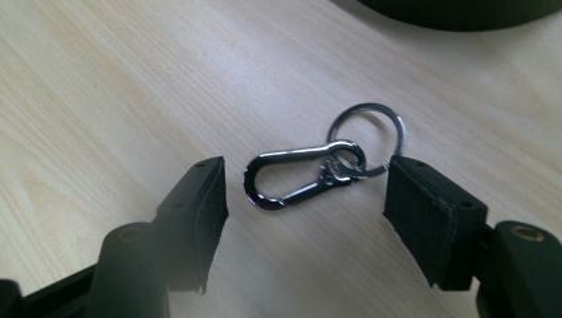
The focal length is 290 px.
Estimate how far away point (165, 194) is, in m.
0.12
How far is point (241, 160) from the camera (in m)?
0.12
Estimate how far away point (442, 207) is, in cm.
6.7
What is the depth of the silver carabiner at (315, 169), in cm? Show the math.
Physical size ≈ 5.1 cm
Opposite edges: (244, 188), (365, 157)
Apparent size = √((365 − 244)² + (188 − 157)²) = 125 px
Depth = focal length × physical size / apparent size = 290 × 5.1 / 125 = 11.8 cm
